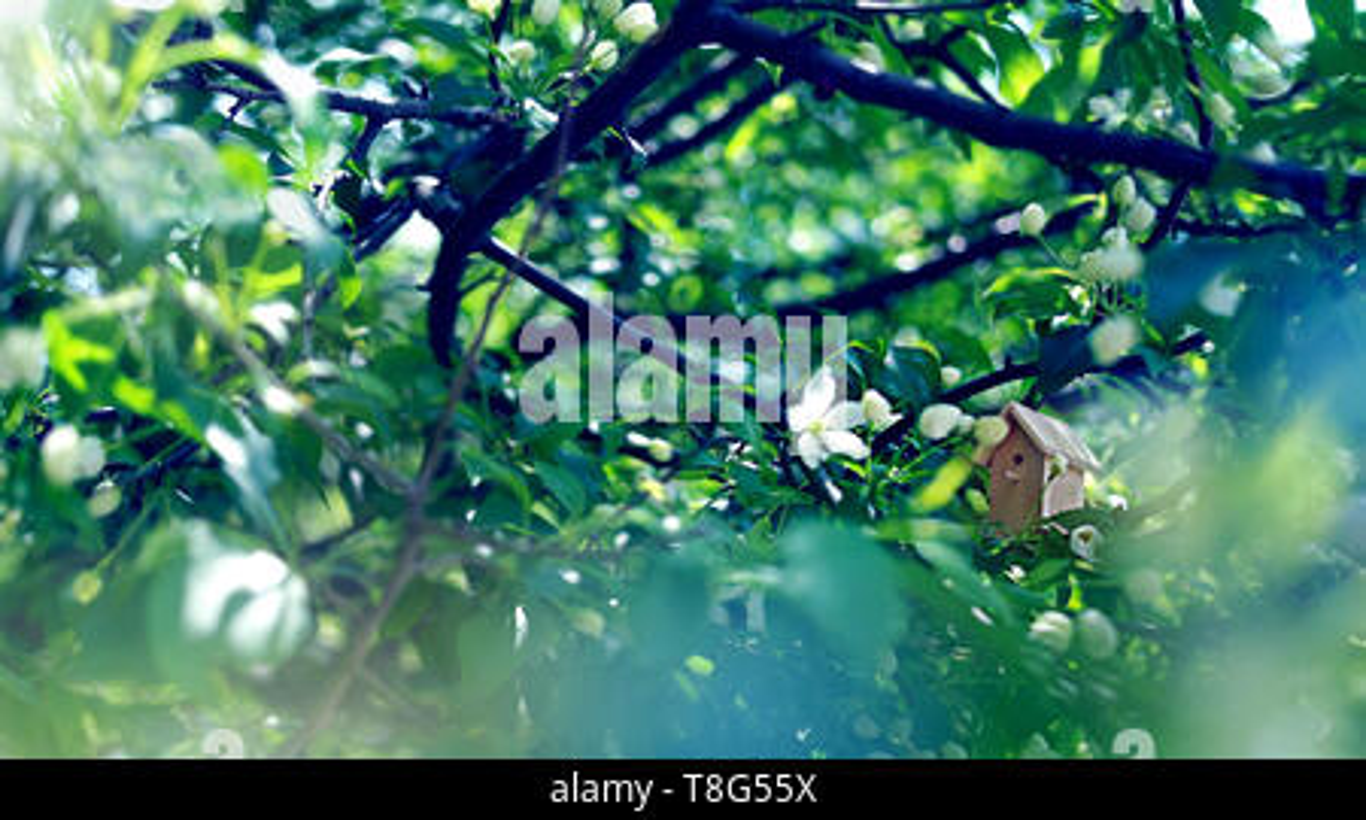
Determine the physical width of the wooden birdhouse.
56 mm
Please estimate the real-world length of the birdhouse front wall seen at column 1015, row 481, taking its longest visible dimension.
53 mm
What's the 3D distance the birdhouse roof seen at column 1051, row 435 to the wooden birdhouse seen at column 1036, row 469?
25 mm
